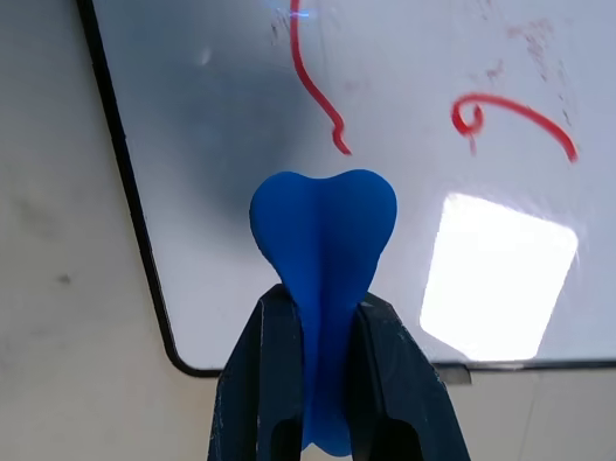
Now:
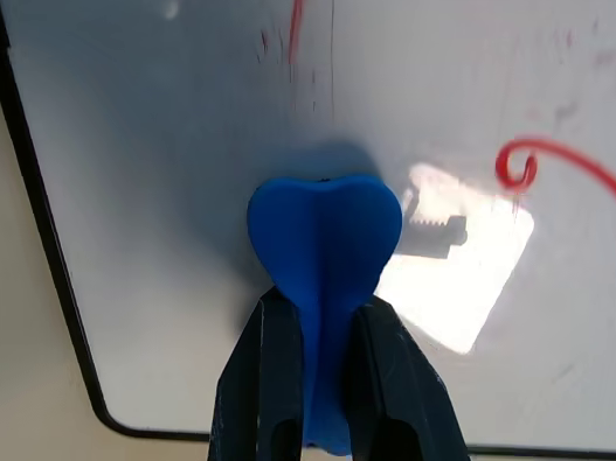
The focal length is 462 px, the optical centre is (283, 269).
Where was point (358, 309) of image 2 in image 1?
on the gripper
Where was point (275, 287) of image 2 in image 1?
on the gripper
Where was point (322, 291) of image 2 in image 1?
moved
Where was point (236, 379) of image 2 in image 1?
on the gripper
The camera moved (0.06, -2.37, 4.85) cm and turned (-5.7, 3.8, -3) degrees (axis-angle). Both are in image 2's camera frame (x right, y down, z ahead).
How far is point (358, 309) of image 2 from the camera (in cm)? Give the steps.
Same point in image 1: it moves with the camera, so can't triangulate
Depth ~ 10.6 cm
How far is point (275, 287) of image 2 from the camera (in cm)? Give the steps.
Same point in image 1: it moves with the camera, so can't triangulate
Depth ~ 11.1 cm
